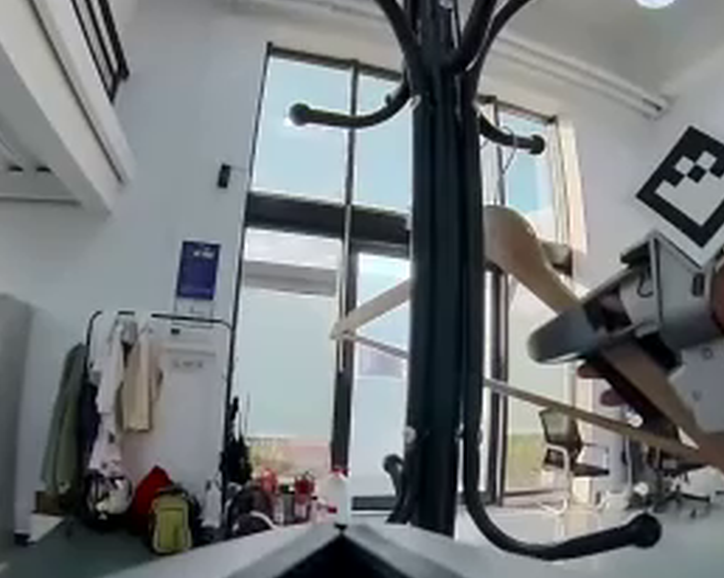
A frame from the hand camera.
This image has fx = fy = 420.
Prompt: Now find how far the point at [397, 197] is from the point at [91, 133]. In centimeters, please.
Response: Roughly 259.2 cm.

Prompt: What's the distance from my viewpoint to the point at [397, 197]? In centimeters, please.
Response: 391.8 cm or so.

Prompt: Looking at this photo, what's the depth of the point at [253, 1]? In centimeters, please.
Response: Maybe 348.1 cm.

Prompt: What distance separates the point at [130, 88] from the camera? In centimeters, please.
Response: Roughly 311.9 cm from the viewpoint.

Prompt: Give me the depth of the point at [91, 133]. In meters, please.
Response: I'd say 2.259 m.

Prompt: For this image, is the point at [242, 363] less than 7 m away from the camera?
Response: Yes.

